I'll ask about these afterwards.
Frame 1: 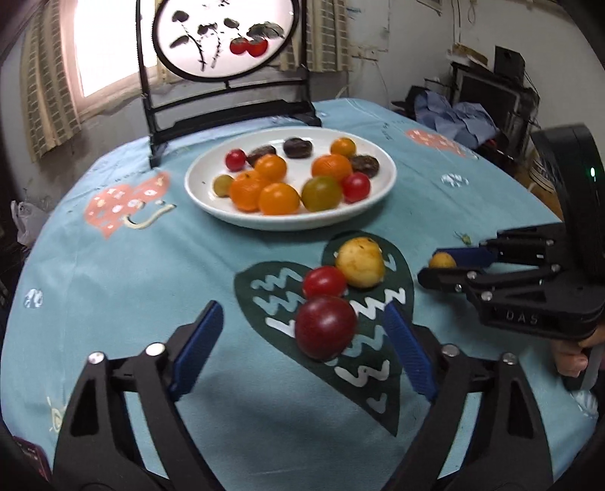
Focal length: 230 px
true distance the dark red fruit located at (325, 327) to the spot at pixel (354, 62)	133 cm
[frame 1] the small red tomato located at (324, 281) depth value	16 cm
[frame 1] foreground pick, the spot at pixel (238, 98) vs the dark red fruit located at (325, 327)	the dark red fruit located at (325, 327)
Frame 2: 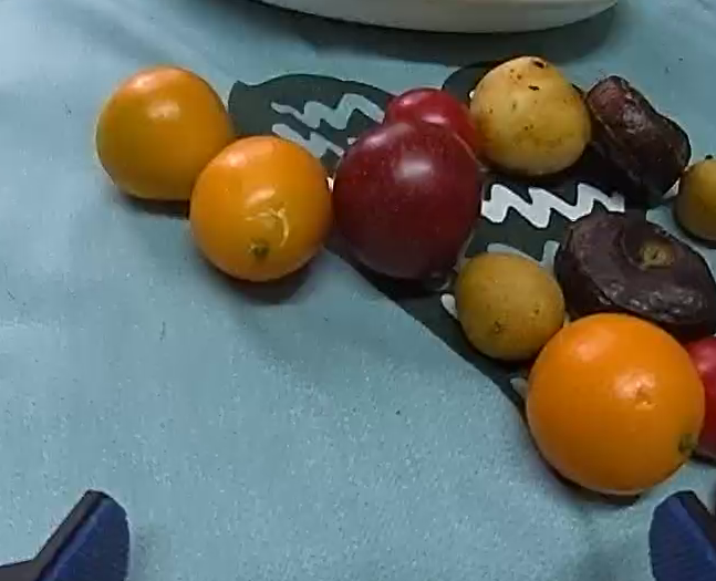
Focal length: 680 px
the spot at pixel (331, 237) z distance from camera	19 cm
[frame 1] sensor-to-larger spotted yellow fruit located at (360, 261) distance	16 cm
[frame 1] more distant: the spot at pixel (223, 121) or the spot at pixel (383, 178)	the spot at pixel (223, 121)
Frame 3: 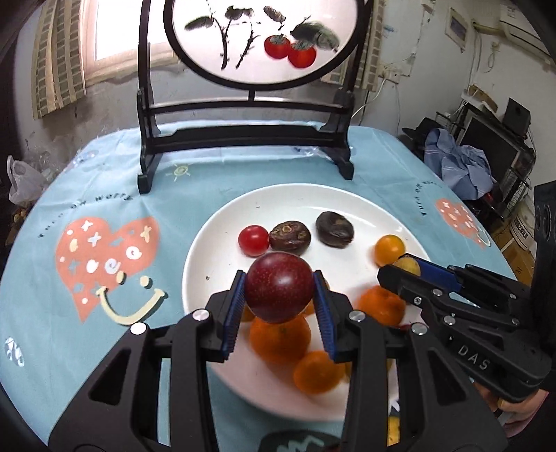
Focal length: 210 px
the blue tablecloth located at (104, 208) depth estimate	23 cm
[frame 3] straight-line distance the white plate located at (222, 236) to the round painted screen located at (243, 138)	20 cm
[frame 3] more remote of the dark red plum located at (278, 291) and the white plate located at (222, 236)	the white plate
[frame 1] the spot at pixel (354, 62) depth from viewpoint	96 cm
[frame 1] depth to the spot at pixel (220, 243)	21 cm
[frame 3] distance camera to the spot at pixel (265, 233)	21 cm
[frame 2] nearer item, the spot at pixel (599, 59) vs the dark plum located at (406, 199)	the dark plum located at (406, 199)
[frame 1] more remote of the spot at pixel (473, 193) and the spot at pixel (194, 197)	the spot at pixel (473, 193)
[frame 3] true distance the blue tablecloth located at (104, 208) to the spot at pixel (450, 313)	37 cm
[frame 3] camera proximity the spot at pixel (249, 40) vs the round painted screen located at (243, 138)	the spot at pixel (249, 40)
